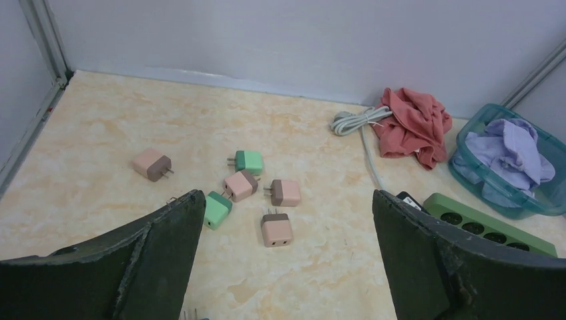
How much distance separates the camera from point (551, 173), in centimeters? Looks like 68.9 centimeters.
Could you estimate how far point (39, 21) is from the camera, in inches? Depth: 20.6 inches.
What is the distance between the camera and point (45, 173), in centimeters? I'd estimate 43.0 centimeters.
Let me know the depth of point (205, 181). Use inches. Point (205, 181) sits about 19.5 inches away.
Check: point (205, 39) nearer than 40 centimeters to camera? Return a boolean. False
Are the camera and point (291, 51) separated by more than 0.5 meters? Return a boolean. True
